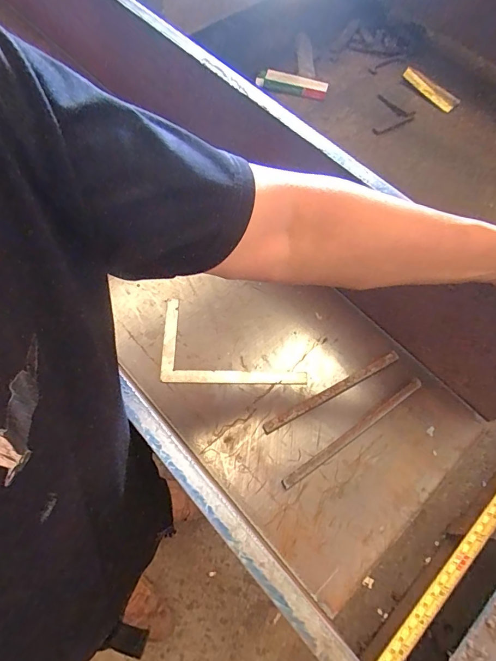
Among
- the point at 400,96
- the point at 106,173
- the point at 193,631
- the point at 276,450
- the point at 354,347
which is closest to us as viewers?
the point at 106,173

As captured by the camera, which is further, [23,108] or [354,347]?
[354,347]

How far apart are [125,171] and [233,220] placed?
79mm

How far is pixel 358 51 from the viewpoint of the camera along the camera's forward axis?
2.28m

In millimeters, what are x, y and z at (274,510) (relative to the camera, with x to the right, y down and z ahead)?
(37, 250, 542)

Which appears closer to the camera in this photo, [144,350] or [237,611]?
[144,350]

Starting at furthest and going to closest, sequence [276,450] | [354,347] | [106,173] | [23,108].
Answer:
[354,347], [276,450], [106,173], [23,108]

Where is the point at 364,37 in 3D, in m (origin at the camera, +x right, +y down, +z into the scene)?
(0.655, -1.644, 2.199)

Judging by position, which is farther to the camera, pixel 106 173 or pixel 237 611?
pixel 237 611

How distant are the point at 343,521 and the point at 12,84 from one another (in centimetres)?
56.8

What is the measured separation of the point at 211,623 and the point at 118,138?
1.36 m

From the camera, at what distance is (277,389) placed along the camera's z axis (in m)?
0.61

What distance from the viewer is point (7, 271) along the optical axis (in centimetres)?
19.8

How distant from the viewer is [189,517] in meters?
1.26

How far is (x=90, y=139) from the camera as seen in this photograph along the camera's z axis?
8.61 inches

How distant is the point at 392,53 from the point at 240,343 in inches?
92.66

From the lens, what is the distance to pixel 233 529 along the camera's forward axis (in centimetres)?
32.6

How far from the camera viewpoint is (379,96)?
212.7cm

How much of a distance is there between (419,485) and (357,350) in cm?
21.5

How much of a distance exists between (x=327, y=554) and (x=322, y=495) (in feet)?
0.24

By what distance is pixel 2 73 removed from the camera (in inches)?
7.44

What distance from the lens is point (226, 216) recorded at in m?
0.28

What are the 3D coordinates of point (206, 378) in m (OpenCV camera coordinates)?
(-0.064, 0.075, 0.612)
